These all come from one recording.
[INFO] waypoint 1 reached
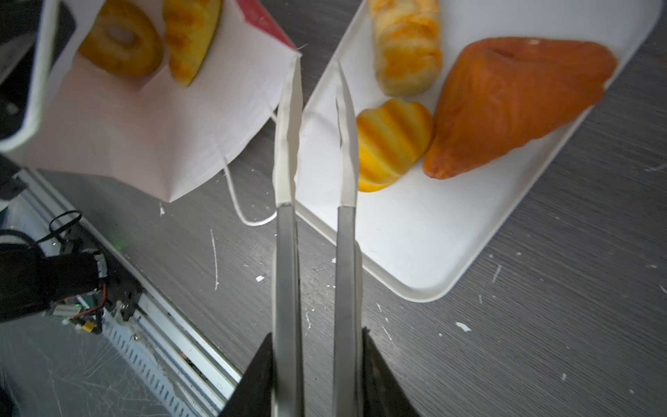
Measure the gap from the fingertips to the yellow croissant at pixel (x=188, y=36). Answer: 33.0 cm
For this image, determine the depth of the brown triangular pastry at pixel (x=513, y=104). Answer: 17.4 cm
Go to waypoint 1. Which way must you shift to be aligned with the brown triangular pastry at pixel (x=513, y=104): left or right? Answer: Right
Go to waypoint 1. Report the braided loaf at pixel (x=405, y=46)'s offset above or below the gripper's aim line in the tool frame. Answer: Up 11.5 cm
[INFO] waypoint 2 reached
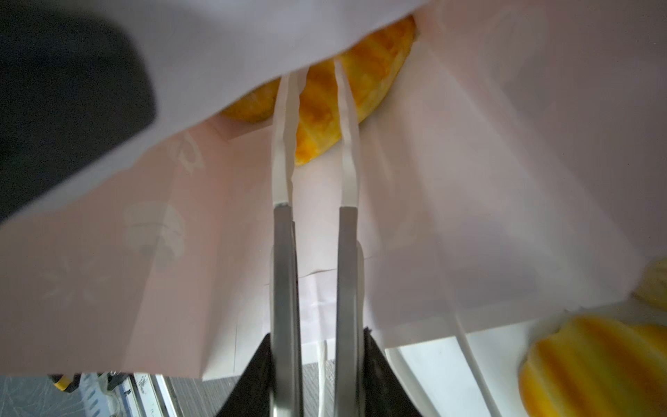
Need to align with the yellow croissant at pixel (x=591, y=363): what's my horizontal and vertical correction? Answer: Right 14.6 cm / down 3.6 cm
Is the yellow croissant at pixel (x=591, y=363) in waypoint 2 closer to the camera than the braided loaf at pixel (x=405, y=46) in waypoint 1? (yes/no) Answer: Yes
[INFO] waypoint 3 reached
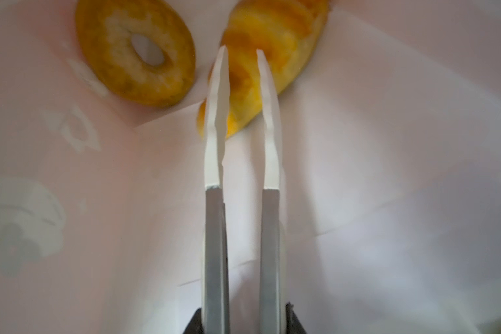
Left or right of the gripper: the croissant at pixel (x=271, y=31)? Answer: Right
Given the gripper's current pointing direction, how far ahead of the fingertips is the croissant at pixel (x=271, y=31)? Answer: 12.7 cm
